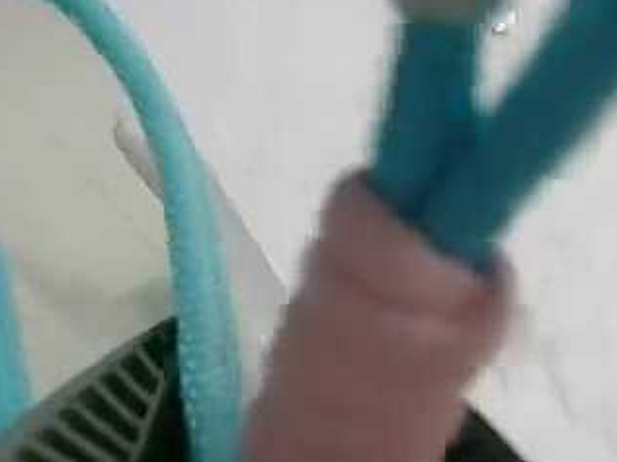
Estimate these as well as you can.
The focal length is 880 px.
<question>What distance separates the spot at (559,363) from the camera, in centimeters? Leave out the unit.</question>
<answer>29.8</answer>
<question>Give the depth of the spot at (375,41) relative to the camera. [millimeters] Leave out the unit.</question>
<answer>364</answer>
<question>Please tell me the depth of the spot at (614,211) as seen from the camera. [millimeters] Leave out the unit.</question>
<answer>316</answer>
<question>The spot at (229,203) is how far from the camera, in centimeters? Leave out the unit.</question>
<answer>34.1</answer>
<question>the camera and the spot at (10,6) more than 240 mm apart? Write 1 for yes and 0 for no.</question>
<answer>1</answer>
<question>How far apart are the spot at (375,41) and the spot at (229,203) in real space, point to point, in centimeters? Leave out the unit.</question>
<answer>9.3</answer>
